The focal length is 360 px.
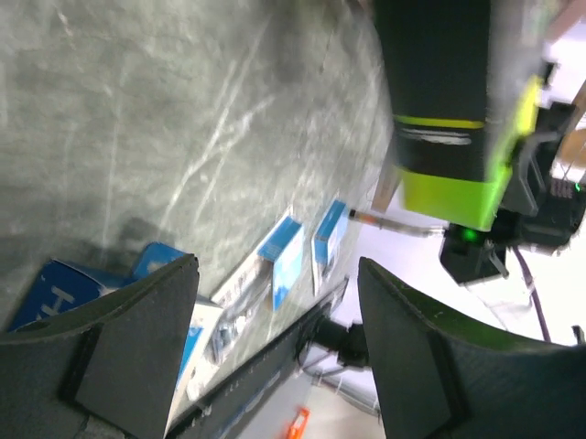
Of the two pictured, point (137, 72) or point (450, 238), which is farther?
point (450, 238)

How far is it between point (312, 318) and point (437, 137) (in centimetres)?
56.6

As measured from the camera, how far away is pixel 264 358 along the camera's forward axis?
0.51 meters

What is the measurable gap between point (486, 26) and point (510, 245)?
32.0 cm

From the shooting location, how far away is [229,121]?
24.2 centimetres

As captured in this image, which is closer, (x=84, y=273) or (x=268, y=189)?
(x=84, y=273)

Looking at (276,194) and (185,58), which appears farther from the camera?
(276,194)

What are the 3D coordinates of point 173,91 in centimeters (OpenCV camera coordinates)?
(-6.2, -6.9, 18.7)

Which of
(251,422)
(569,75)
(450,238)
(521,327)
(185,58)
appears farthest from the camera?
(569,75)

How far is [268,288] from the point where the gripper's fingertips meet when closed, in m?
0.27

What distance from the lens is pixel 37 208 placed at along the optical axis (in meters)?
0.14

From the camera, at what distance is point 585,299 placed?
860 mm

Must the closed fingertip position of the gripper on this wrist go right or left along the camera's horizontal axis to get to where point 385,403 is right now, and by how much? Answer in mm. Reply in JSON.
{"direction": "right", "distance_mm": 33}

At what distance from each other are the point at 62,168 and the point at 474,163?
192mm

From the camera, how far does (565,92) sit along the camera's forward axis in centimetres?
81.4

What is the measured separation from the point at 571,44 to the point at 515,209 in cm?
80.7

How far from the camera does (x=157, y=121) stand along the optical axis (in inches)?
7.22

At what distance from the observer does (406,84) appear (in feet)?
0.56

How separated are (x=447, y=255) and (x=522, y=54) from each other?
28.4 cm

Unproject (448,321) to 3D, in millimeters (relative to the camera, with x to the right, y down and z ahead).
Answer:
(36, 23, 82)

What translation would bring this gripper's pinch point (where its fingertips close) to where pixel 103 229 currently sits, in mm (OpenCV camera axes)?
(-87, -14, 25)

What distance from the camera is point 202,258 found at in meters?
0.27

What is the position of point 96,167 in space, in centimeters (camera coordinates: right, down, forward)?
(-8.8, -2.4, 16.0)

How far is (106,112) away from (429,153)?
0.16 meters

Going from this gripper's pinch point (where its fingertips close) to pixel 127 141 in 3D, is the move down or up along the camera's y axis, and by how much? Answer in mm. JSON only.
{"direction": "up", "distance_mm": 56}

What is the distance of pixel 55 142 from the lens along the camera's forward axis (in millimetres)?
140

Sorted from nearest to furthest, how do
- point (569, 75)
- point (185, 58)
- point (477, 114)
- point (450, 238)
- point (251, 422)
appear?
point (477, 114) < point (185, 58) < point (450, 238) < point (251, 422) < point (569, 75)
